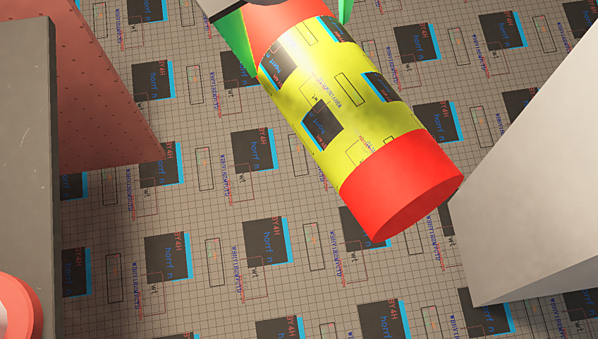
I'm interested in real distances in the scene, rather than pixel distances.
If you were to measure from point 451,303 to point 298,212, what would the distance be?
0.436 m

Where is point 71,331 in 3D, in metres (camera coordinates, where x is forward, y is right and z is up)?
(1.426, -0.545, -0.388)

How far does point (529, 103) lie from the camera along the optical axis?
968 mm

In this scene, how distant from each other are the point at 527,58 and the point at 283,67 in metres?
1.424

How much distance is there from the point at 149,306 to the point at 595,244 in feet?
3.329

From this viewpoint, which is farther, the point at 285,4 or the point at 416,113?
the point at 416,113

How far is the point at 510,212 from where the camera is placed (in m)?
1.120

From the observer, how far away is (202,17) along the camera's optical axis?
1716mm

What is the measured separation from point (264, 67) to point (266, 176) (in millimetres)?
1127

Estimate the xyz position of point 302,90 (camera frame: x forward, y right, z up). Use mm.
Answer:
(411, 2, 54)

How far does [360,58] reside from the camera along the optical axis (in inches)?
16.44

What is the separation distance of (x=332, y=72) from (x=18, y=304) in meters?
0.487

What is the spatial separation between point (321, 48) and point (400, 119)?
0.075 m

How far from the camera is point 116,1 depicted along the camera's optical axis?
1736 mm

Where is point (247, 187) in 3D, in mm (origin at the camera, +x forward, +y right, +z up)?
(1544, -134, -47)

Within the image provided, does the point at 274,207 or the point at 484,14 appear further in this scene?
the point at 484,14

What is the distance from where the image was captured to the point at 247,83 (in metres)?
1.644

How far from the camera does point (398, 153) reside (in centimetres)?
38.0

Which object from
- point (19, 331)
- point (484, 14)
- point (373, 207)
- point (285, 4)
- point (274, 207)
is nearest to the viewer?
point (373, 207)

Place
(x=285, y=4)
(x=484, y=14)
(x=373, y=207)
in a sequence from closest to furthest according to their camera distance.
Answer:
(x=373, y=207), (x=285, y=4), (x=484, y=14)

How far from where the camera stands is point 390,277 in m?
1.464

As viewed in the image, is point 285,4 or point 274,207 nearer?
point 285,4

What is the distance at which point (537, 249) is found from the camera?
1026 millimetres
